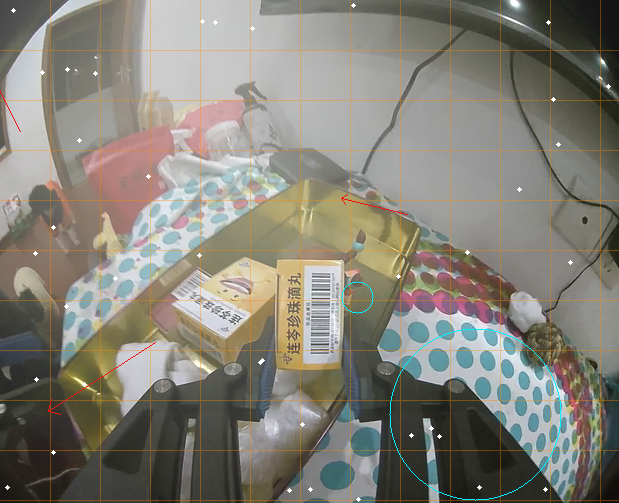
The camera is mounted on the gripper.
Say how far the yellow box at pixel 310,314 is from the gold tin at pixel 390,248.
Around 20.3 cm, point to point.
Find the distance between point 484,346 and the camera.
19.9 cm or so.
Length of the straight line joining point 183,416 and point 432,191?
Straight line: 38.2 cm.
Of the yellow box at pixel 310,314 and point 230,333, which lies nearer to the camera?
It's the yellow box at pixel 310,314.
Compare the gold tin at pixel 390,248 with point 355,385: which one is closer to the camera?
Point 355,385 is in front.
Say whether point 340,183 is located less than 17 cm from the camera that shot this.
nope
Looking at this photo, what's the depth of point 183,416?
Close to 6.2 cm.
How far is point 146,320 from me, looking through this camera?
15.8 cm or so.
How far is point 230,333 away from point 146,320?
It comes to 9.1 cm.
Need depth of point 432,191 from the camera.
Around 31.9 cm.
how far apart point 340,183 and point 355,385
Close to 36.1 cm.
